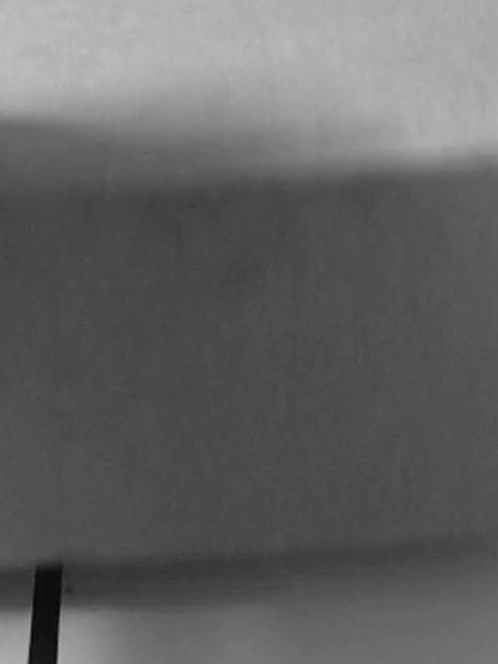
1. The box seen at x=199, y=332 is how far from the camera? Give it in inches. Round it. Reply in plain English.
Roughly 3 in.
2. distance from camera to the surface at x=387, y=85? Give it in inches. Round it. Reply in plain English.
The surface at x=387, y=85 sits about 4 in away.
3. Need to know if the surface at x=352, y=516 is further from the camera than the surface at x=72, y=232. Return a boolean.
true
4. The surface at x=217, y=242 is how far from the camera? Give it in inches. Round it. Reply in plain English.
Close to 3 in.
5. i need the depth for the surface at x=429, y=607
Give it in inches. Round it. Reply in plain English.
It's about 4 in away.
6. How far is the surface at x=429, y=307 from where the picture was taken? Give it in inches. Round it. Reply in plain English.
I'd say 3 in.
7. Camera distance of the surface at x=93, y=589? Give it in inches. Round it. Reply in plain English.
Looks like 4 in.
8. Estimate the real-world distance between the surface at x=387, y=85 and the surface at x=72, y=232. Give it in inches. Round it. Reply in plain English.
Around 2 in, point to point.
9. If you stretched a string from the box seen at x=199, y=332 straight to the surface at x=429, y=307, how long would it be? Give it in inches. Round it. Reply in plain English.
It comes to 1 in.
